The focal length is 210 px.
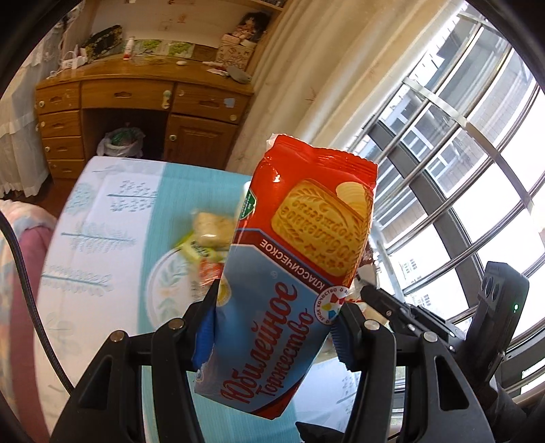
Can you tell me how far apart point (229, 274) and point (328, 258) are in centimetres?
4.2

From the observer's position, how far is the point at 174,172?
16.84 inches

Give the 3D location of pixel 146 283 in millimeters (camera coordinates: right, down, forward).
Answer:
(-195, 81, 281)

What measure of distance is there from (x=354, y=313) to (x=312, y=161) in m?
0.071

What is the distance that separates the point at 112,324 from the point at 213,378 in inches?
9.64

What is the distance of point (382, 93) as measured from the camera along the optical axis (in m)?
0.327

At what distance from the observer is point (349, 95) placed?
0.355 m

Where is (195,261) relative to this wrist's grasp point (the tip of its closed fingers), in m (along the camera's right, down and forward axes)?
(-0.124, 0.015, 0.198)

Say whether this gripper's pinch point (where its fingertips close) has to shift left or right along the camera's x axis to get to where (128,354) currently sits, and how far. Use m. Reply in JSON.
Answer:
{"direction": "left", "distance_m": 0.054}

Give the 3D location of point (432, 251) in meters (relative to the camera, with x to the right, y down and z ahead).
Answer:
(0.373, 0.046, 0.379)

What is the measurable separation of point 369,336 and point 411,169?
0.533 meters

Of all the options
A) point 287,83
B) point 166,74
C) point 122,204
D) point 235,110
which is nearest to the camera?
point 122,204

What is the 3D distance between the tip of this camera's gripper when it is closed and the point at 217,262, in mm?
207

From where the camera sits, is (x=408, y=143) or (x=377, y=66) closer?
(x=377, y=66)

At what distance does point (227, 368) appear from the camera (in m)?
0.088

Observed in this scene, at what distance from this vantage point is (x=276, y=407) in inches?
3.53

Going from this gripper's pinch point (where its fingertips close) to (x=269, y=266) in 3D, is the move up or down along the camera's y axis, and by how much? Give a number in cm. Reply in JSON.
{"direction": "up", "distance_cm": 2.1}

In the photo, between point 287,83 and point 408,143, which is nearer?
point 408,143

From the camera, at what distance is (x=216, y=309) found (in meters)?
0.091

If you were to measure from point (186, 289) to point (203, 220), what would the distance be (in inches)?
4.61

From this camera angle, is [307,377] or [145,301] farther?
[307,377]

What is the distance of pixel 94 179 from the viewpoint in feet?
1.063

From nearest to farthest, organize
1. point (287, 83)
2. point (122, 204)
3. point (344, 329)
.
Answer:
1. point (344, 329)
2. point (122, 204)
3. point (287, 83)

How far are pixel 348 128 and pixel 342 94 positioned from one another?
8.1 centimetres

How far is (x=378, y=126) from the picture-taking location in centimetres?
53.2

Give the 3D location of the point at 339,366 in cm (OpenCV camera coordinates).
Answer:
(13.1, 26.0, 32.7)

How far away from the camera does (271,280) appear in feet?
0.276
